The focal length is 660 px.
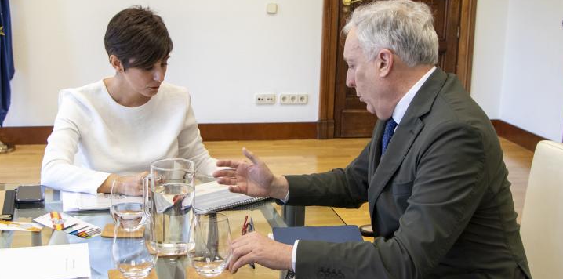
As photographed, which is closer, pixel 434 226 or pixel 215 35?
pixel 434 226

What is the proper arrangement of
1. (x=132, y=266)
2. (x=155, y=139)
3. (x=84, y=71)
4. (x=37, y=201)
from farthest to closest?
1. (x=84, y=71)
2. (x=155, y=139)
3. (x=37, y=201)
4. (x=132, y=266)

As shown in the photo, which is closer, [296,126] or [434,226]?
[434,226]

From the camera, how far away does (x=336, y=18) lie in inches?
209

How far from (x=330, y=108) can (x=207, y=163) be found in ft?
10.7

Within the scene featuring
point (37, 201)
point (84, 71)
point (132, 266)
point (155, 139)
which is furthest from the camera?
point (84, 71)

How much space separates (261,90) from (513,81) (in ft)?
6.80

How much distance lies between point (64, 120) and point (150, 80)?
0.32 meters

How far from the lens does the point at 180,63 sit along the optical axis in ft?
16.7

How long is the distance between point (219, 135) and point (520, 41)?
254cm

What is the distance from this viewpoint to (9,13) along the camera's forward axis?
4.61 metres

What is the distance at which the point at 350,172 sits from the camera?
1.95 m

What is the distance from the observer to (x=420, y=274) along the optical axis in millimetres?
1396

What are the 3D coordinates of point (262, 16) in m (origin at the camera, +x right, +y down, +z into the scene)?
(-0.15, -0.98, 5.19)

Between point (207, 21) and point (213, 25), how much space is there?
0.06 metres

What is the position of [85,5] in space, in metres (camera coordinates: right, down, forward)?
(-1.47, -1.01, 4.85)

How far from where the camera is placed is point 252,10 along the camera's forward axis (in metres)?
5.15

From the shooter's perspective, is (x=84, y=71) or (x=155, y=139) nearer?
(x=155, y=139)

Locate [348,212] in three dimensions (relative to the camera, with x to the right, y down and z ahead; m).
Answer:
(0.37, 0.41, 3.72)

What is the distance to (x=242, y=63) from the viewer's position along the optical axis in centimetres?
523

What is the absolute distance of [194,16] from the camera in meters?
5.06

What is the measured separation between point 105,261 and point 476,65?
15.5 feet

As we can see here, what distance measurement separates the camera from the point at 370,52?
162 cm
